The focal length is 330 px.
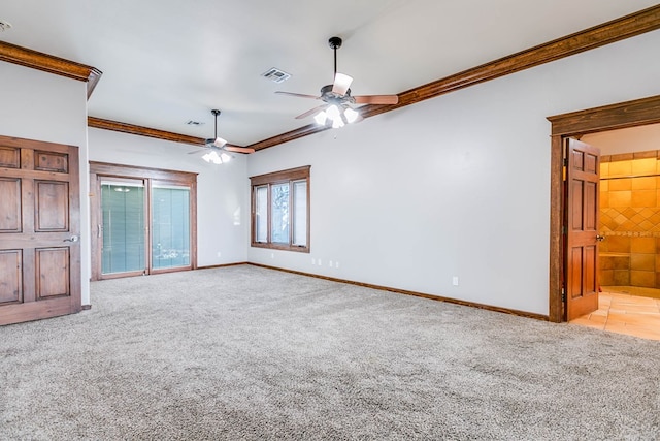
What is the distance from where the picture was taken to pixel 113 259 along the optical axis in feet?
22.9

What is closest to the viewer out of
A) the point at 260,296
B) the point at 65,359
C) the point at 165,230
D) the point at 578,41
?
the point at 65,359

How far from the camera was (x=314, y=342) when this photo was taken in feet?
10.9

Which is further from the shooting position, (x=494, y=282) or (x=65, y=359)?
(x=494, y=282)

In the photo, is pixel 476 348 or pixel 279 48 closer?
pixel 476 348

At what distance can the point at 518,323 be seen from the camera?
12.7 ft

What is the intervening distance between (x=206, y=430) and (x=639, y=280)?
759cm

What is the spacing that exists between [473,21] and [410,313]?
11.1 ft

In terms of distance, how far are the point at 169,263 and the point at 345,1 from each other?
689cm

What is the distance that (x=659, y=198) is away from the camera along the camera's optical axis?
19.3 feet

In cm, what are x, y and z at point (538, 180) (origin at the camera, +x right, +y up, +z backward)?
(253, 49, -404)

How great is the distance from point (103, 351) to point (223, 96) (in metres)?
4.01

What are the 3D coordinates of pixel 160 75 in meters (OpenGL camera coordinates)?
(-2.36, 2.01, -4.64)

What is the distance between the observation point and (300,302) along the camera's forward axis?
497cm

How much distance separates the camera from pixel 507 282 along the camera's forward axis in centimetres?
429

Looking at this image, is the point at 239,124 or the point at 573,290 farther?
the point at 239,124

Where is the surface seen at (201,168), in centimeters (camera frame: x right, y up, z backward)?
(-320, 128, -830)

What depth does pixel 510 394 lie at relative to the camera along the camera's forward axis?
7.63ft

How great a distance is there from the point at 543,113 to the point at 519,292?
2208 mm

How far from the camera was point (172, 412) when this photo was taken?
2.10 metres

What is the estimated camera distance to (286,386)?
243cm

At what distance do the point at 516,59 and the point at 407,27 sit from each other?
158cm

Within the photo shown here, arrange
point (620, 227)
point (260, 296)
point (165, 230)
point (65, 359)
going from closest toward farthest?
1. point (65, 359)
2. point (260, 296)
3. point (620, 227)
4. point (165, 230)
